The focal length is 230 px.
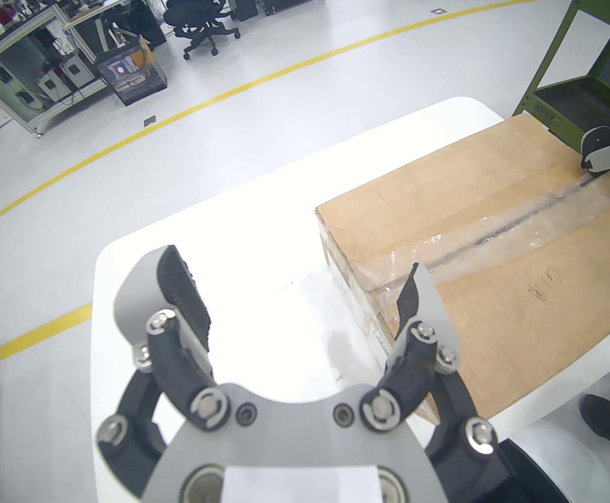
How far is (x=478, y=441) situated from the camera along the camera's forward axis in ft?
0.19

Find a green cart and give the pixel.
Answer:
[565, 103]

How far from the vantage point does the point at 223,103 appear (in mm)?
1795

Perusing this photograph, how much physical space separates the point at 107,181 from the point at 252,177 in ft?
3.85

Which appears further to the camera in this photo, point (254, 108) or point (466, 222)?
point (254, 108)

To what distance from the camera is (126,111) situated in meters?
2.04

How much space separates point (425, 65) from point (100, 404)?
7.944 ft

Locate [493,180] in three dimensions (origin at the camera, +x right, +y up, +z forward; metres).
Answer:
(0.208, 0.079, 0.249)

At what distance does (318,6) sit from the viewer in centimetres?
241.5

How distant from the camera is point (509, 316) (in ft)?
0.62

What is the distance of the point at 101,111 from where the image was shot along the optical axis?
7.026ft

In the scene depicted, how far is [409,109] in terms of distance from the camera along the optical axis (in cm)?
144.3

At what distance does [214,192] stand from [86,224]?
3.090 feet

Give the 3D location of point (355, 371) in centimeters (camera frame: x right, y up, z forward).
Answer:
(7.4, -17.7, 33.4)

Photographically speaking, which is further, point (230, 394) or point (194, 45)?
point (194, 45)

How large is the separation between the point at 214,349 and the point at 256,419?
1.214 ft

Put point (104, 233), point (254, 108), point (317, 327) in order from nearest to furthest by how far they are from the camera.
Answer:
point (317, 327), point (104, 233), point (254, 108)

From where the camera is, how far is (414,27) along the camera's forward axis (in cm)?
191.4
